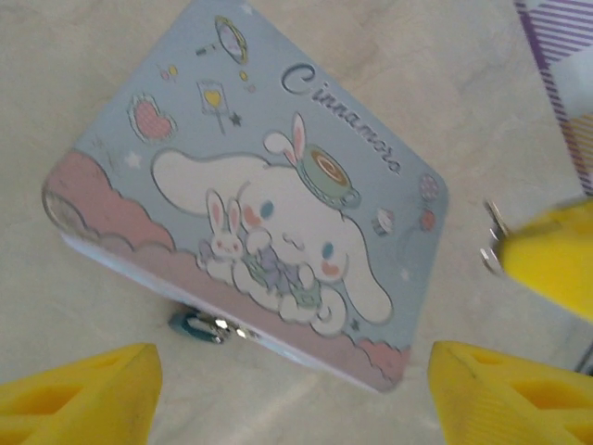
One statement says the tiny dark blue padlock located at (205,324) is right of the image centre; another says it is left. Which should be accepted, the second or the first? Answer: The second.
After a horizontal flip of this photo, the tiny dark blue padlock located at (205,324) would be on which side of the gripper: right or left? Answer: Right.
